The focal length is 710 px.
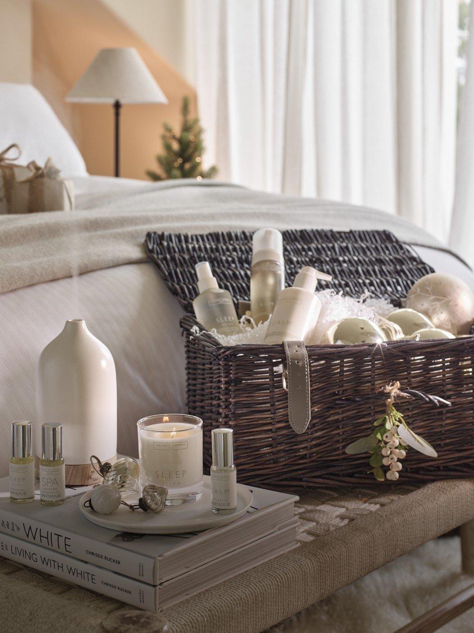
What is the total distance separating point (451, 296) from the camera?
113cm

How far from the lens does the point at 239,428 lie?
35.2 inches

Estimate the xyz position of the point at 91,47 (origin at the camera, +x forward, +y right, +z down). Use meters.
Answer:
(3.95, -0.80, -1.49)

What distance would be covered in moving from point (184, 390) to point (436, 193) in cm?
217

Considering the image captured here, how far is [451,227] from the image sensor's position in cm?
283

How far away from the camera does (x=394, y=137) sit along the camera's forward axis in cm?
310

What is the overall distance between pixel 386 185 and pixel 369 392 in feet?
7.85

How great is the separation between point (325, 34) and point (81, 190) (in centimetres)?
181

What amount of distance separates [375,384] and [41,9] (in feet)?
11.3

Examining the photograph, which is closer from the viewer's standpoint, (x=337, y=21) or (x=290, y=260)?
(x=290, y=260)

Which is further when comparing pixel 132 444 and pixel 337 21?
pixel 337 21

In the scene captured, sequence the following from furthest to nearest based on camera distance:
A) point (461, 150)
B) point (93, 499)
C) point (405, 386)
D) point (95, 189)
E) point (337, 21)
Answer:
point (337, 21) > point (461, 150) > point (95, 189) > point (405, 386) > point (93, 499)

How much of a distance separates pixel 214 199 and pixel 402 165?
1.52m

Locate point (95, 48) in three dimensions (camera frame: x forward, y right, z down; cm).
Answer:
(396, -78, -149)

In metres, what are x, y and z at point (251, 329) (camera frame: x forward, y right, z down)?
(1.04, 0.02, 0.02)

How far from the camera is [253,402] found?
34.9 inches

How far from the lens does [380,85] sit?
313cm

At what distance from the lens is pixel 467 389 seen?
3.21 ft

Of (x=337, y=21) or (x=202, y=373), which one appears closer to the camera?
(x=202, y=373)

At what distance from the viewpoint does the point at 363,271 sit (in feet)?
4.51

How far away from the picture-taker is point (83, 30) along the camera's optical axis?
3.85 m

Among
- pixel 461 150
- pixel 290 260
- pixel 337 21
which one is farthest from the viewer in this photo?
pixel 337 21

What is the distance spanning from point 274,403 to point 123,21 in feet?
11.1
